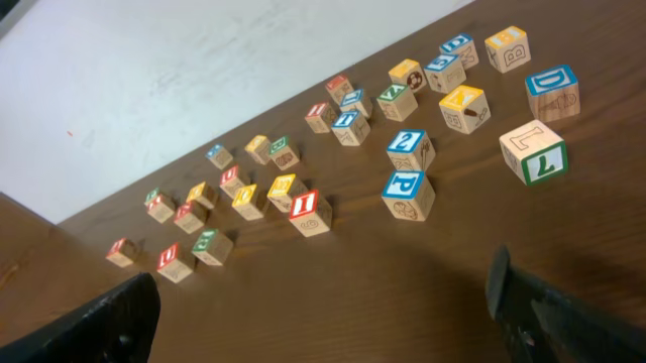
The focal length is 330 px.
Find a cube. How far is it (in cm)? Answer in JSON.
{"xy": [462, 105], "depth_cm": 29.7}
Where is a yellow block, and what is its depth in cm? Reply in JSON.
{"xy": [512, 33], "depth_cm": 33.1}
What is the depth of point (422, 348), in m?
0.206
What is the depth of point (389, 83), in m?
0.457
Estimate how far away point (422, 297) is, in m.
0.229
